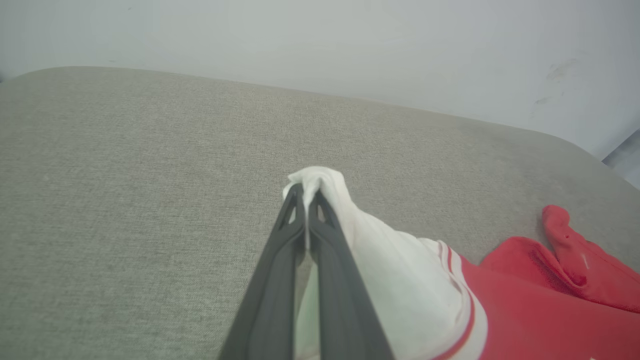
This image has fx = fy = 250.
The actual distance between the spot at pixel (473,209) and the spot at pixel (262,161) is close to 23 centimeters.
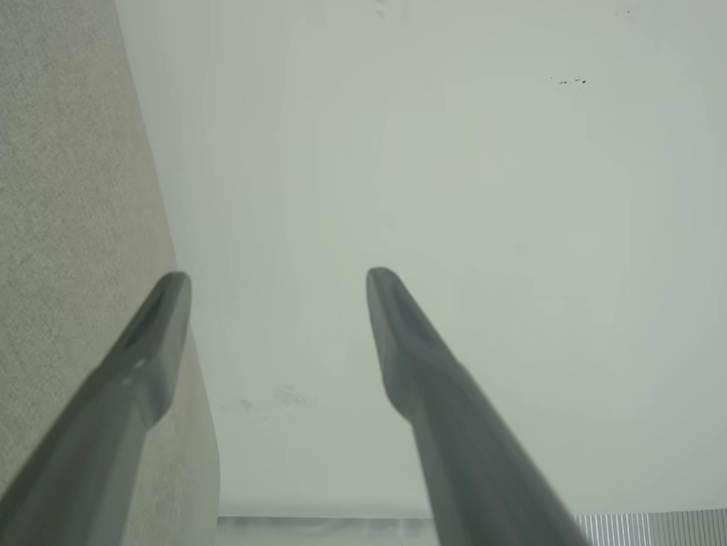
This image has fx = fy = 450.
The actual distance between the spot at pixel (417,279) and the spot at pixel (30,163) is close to 65 centimeters.
